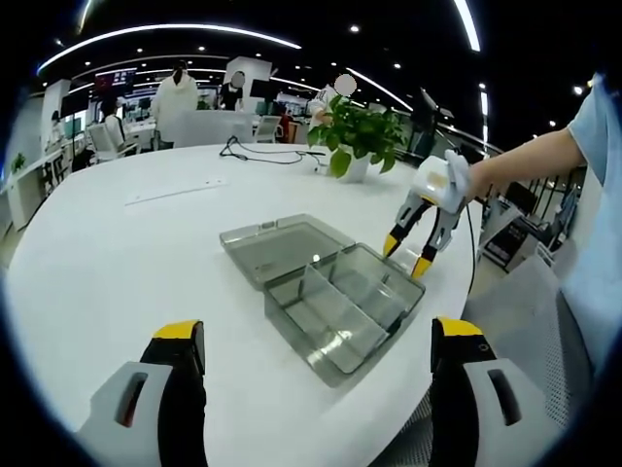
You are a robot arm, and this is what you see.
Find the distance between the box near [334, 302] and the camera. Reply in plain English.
Around 24.2 cm.

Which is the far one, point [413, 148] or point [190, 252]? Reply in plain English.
Point [413, 148] lies farther out.

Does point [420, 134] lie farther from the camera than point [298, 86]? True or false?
false

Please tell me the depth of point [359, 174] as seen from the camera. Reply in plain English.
About 70.7 cm.

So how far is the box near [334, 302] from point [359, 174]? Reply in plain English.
Looks like 56.6 cm.

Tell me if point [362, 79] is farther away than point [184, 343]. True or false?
true

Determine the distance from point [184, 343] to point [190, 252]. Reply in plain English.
Looks like 22.5 cm.

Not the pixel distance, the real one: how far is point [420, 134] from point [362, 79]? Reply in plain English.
Estimated: 374.8 cm.

